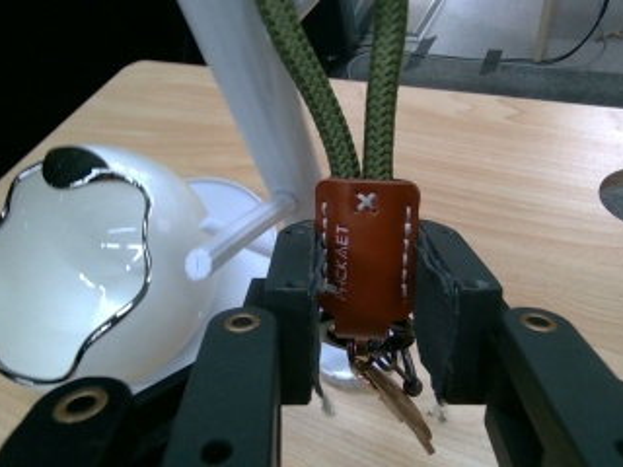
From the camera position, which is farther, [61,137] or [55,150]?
[61,137]

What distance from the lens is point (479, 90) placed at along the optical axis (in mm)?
1367

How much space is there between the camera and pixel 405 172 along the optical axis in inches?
12.51

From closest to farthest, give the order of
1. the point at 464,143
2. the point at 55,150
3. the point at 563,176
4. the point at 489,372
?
the point at 489,372
the point at 55,150
the point at 563,176
the point at 464,143

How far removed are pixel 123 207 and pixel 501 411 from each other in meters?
0.250

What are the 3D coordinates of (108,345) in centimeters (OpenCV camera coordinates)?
(-9.0, 5.0, 19.1)

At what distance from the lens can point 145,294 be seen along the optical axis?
0.633 ft

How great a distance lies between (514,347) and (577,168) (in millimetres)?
274

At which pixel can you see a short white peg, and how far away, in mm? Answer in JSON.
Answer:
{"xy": [236, 238], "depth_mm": 97}

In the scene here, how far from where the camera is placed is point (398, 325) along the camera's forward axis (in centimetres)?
8.7

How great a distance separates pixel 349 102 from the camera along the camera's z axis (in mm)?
385

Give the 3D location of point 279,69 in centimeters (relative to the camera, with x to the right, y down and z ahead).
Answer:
(-0.8, -4.1, 10.6)

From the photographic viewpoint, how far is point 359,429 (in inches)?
8.65

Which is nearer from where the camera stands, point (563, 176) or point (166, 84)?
point (563, 176)

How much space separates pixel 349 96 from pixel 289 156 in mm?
289

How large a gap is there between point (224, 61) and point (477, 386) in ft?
0.300

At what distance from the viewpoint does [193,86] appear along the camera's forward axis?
0.466 meters

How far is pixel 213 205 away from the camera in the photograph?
0.326m
